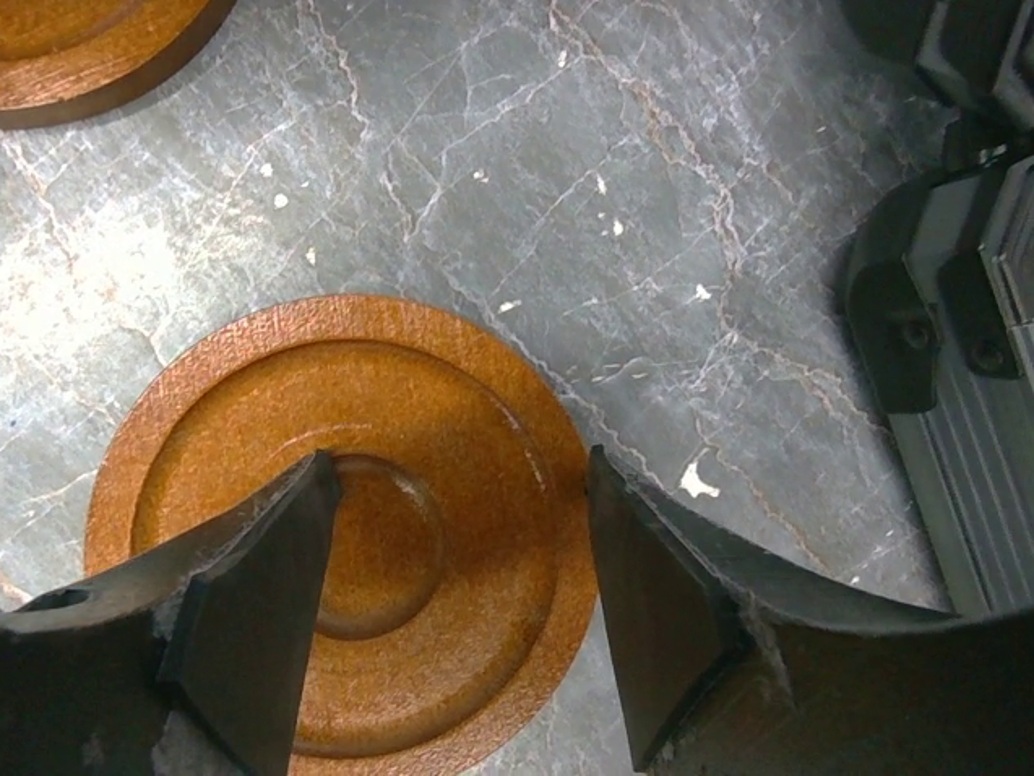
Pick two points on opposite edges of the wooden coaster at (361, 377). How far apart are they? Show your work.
Actual size: about 11.0 cm
Edge pixels: (186, 352), (546, 697)
Apparent size = sqrt((546 - 186)^2 + (697 - 352)^2) = 499 px
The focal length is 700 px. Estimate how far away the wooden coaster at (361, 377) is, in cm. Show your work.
Depth = focal length * actual size / apparent size = 700 * 11.0 / 499 = 15.4 cm
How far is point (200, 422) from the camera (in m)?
0.15
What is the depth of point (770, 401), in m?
0.17
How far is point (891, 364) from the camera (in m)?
0.16
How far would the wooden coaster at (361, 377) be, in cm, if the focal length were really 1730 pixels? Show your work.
Depth = focal length * actual size / apparent size = 1730 * 11.0 / 499 = 38.1 cm
